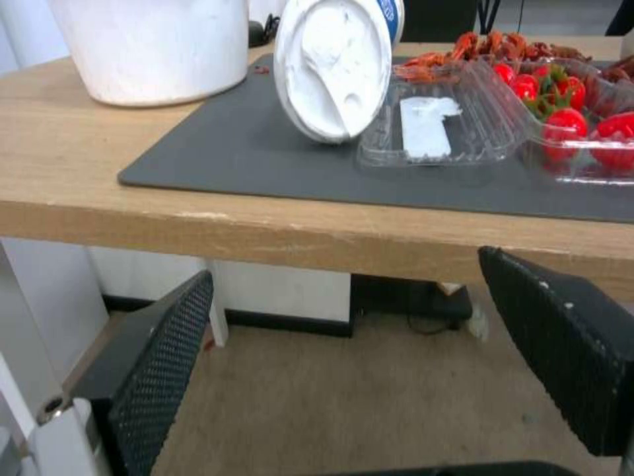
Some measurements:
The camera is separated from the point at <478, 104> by 11.1 in.
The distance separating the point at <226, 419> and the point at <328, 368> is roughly 12.6 in.
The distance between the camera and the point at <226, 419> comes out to 35.8 in.
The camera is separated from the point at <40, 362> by 18.6 in.
